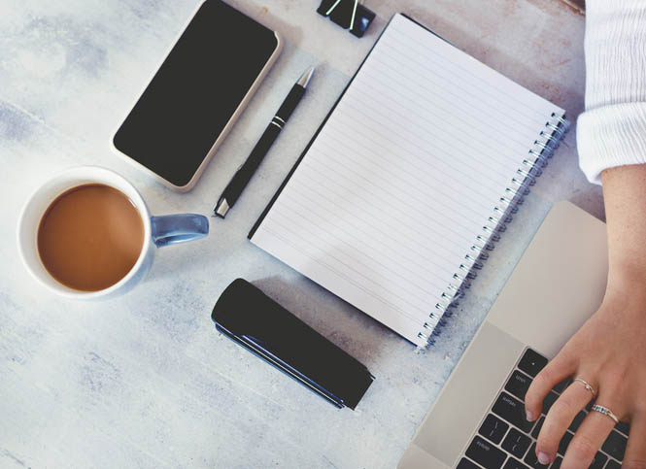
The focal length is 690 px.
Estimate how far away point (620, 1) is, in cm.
50.7
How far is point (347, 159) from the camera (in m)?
0.517
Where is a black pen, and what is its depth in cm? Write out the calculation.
Position in the image: (261, 147)
Endpoints: (217, 215), (312, 67)
Size in the image = √((312 − 217)² + (215 − 67)²) = 176 px
Actual size ≈ 13.1 cm
Depth = focal length × actual size ÷ size in the image = 690 × 13.1 ÷ 176 = 51.4 cm
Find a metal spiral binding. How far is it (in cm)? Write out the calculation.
Position in the image: (495, 223)
Endpoints: (424, 342), (563, 117)
Size in the image = √((563 − 424)² + (342 − 117)²) = 264 px
Actual size ≈ 19.8 cm
Depth = focal length × actual size ÷ size in the image = 690 × 19.8 ÷ 264 = 51.8 cm
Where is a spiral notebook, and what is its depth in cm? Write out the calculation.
Position in the image: (409, 181)
Endpoints: (330, 288), (488, 67)
Size in the image = √((488 − 330)² + (288 − 67)²) = 272 px
Actual size ≈ 20.2 cm
Depth = focal length × actual size ÷ size in the image = 690 × 20.2 ÷ 272 = 51.2 cm
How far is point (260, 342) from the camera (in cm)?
48.6
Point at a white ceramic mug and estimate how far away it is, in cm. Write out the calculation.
Position in the image: (152, 228)
Endpoints: (17, 228), (208, 230)
Size in the image = √((208 − 17)² + (230 − 228)²) = 191 px
Actual size ≈ 12.4 cm
Depth = focal length × actual size ÷ size in the image = 690 × 12.4 ÷ 191 = 44.8 cm
